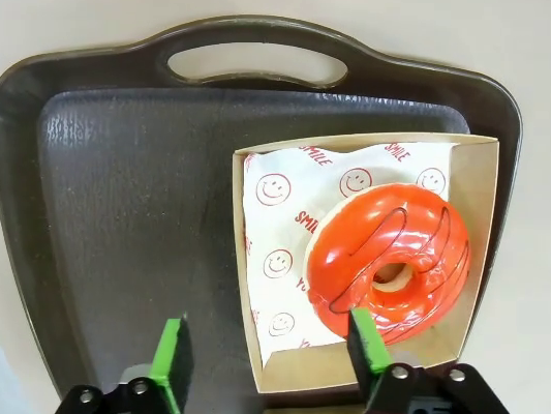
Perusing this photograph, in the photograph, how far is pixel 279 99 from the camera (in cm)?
18.9

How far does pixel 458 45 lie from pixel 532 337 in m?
0.26

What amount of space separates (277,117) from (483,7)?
0.14 metres

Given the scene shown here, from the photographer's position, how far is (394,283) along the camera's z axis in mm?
192

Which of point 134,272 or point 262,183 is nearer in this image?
point 262,183

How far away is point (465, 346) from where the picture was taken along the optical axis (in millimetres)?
262

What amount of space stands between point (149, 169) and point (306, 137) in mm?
87

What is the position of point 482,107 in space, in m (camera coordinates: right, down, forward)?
(0.115, -0.056, 0.182)

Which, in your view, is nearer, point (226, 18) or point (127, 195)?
point (226, 18)

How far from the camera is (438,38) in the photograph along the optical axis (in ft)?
0.60

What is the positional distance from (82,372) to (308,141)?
9.29 inches

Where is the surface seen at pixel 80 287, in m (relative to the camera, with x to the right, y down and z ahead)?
(-0.127, 0.052, 0.217)

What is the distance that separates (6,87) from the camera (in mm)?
157

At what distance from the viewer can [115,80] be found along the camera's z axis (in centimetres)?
17.3

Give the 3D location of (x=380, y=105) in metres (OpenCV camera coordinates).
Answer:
(0.057, -0.055, 0.192)

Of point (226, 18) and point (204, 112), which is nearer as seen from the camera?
point (226, 18)

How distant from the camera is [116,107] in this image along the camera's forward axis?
0.18 meters

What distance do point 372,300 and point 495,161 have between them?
9.8cm

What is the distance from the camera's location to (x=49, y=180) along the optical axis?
193 mm

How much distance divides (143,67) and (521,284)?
0.983ft

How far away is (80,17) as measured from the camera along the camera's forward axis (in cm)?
16.7
